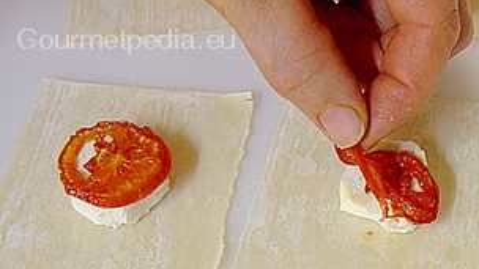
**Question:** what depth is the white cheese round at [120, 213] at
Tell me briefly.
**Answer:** The camera is separated from the white cheese round at [120, 213] by 49.1 cm.

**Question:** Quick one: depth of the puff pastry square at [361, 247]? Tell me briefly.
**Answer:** Looking through the camera, the puff pastry square at [361, 247] is about 50.1 cm away.

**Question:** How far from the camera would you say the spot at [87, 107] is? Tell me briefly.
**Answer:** The spot at [87, 107] has a depth from the camera of 52.5 cm.

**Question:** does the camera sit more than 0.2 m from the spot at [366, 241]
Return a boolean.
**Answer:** true

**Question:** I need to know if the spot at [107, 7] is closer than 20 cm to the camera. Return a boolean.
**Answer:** false

